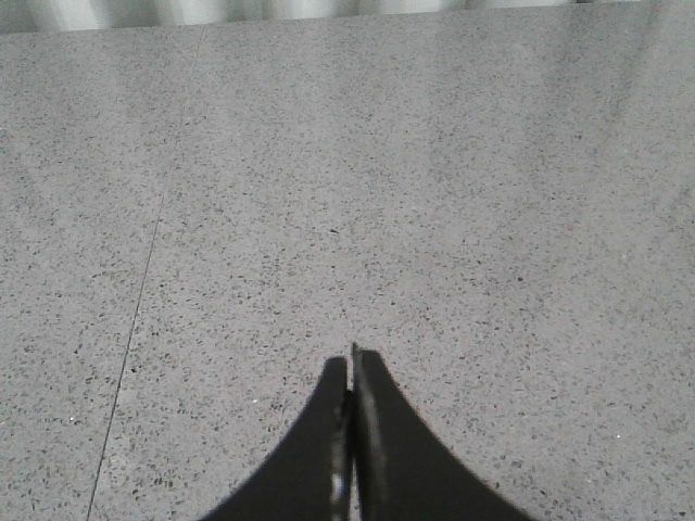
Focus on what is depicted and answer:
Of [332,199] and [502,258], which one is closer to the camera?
[502,258]

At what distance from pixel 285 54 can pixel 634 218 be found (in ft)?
1.209

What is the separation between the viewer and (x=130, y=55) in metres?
0.557

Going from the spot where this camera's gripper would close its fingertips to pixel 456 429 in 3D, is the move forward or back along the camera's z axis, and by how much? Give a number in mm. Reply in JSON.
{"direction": "forward", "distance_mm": 153}

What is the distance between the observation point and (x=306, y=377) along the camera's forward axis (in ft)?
0.954

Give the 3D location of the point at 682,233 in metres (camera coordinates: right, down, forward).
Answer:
(0.230, -0.010, 0.367)

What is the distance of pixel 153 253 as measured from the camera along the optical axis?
1.172 feet

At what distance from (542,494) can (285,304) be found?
16.9 cm

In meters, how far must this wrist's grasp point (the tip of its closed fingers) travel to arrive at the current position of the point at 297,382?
0.179

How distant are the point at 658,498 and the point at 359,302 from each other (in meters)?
0.177

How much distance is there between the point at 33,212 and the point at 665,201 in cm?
45.6

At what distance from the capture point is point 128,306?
32.6 cm

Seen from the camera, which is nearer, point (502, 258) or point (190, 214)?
point (502, 258)

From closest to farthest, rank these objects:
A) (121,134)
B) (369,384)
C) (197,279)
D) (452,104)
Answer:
(369,384)
(197,279)
(121,134)
(452,104)

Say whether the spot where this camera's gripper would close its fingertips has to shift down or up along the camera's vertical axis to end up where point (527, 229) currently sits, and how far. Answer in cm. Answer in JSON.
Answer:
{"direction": "up", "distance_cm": 4.5}

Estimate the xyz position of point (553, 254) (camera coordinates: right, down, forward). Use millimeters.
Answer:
(138, 4, 354)

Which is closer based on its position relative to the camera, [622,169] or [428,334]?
[428,334]

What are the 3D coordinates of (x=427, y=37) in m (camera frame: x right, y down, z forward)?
(0.090, -0.229, 0.584)

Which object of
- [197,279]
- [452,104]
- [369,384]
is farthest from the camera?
[452,104]

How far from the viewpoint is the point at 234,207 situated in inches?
15.34

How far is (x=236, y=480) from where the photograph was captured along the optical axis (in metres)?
0.253

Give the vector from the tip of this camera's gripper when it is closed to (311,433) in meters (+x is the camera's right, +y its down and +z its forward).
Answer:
(-0.008, -0.004, -0.035)

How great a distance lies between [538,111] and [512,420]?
30.5cm

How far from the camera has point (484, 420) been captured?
0.273 m

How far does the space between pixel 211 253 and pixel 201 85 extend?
9.04 inches

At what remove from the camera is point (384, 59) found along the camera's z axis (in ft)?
1.805

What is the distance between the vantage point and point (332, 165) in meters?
0.425
